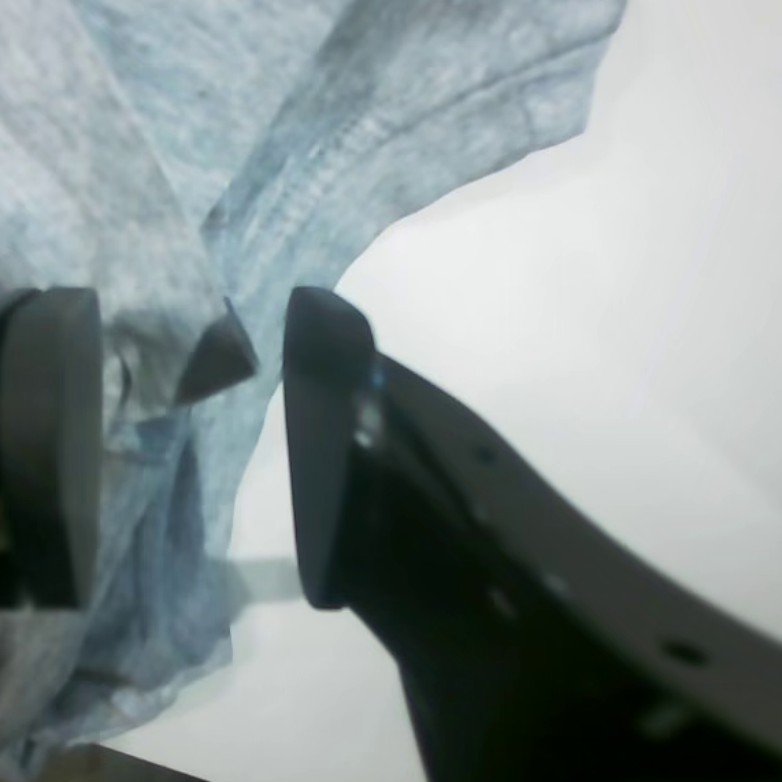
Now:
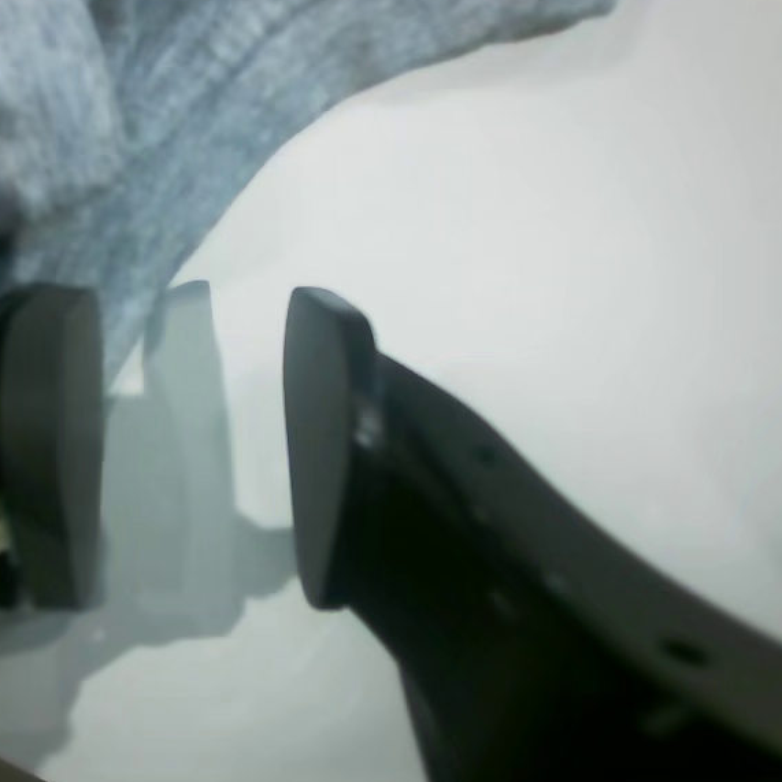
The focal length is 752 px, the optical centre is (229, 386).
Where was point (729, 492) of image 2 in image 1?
[597, 330]
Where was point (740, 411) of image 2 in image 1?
[587, 248]
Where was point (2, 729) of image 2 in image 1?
out of view
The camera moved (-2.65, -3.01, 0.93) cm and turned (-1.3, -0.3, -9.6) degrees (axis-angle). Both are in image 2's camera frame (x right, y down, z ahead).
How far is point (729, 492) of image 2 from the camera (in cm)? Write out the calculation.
Same point in image 1: (597, 330)
Lens distortion: small
Corrected for the turn = (597, 330) rotated by (1.3, 0.3, 9.6) degrees = (608, 375)
Parallax in x = 608 - 729 = -121 px
Pixels from centre = 608 - 229 = 379 px
Depth = (focal length · move right - pixels from centre · move ahead) / parallax = (752 · (-2.65) - 379 · 0.93) / (-121) = (-1992.8 - 352.47) / (-121) = -2345.27 / (-121) = 19.4 cm
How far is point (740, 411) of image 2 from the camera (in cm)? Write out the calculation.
Same point in image 1: (587, 248)
Lens distortion: small
Corrected for the turn = (587, 248) rotated by (1.3, 0.3, 9.6) degrees = (613, 292)
Parallax in x = 613 - 740 = -127 px
Pixels from centre = 613 - 229 = 384 px
Depth = (focal length · move right - pixels from centre · move ahead) / parallax = (752 · (-2.65) - 384 · 0.93) / (-127) = (-1992.8 - 357.12) / (-127) = -2349.92 / (-127) = 18.5 cm
